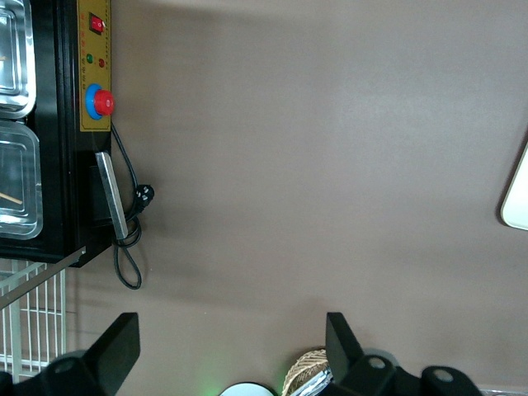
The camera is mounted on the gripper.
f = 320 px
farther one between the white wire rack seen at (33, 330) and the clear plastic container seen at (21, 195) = white wire rack
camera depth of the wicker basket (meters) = 0.65
